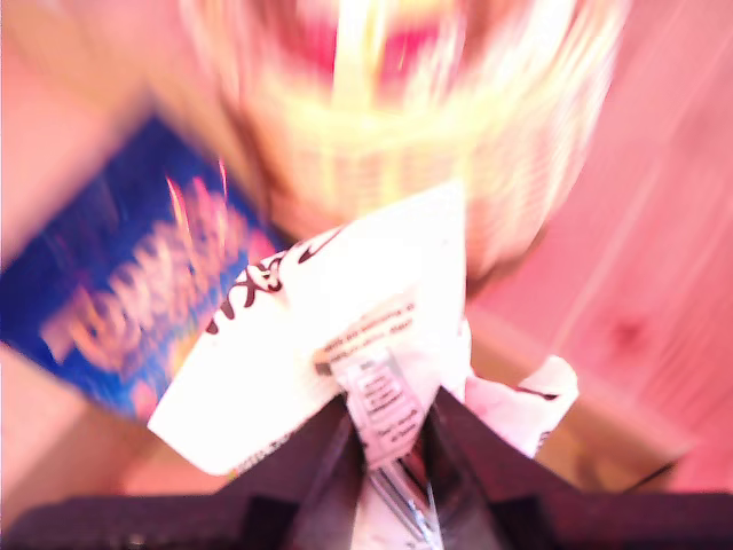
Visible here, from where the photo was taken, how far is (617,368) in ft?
0.895

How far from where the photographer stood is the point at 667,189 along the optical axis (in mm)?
331

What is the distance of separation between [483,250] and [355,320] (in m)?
0.155

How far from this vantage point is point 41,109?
44.4 centimetres

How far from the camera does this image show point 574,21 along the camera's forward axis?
24.0 centimetres

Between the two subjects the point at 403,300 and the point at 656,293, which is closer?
the point at 403,300

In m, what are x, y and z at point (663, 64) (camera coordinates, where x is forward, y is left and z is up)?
(0.393, -0.219, 0.164)

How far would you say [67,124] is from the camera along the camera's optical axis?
432 mm

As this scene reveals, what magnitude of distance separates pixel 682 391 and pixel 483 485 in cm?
23.0

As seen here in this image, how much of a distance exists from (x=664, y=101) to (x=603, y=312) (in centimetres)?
18.5

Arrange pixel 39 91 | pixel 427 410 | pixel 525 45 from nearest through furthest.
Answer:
pixel 427 410
pixel 525 45
pixel 39 91

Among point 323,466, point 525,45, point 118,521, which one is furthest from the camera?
point 525,45

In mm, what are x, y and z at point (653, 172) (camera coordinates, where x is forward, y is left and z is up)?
(339, -182, 71)

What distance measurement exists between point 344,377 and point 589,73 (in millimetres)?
188

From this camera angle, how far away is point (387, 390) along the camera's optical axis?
118 millimetres

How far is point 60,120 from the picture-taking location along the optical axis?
0.434 metres

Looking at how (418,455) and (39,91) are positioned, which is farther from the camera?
(39,91)

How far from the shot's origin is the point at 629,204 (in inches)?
12.92

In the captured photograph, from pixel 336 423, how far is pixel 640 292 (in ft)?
0.819

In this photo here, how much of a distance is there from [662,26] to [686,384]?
0.307 metres

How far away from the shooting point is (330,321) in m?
0.121

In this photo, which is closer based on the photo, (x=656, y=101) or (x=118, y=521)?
(x=118, y=521)

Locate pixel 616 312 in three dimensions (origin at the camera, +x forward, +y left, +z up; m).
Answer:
(0.290, -0.135, -0.017)
